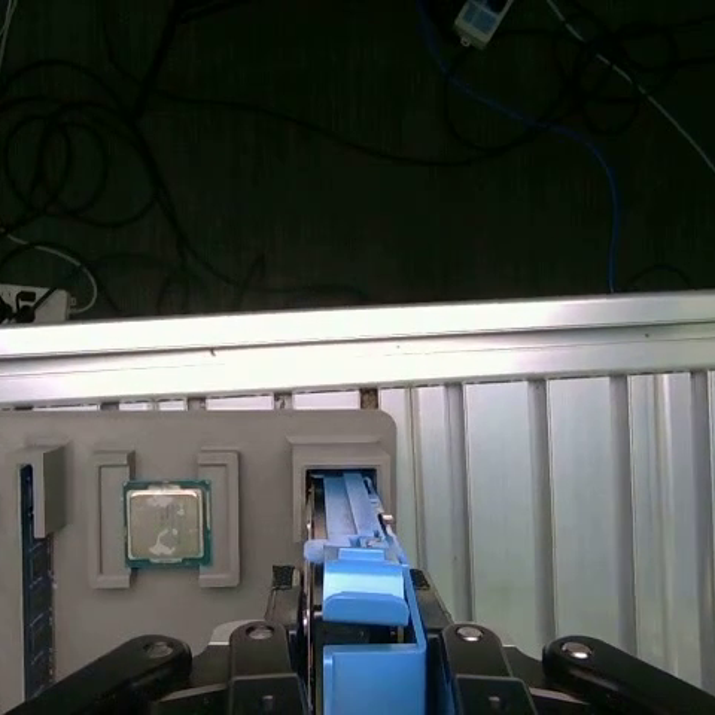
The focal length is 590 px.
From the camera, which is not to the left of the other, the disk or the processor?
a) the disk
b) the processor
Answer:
a) the disk
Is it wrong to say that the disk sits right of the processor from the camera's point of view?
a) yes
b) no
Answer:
b) no
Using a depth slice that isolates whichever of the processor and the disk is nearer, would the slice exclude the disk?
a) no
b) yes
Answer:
a) no
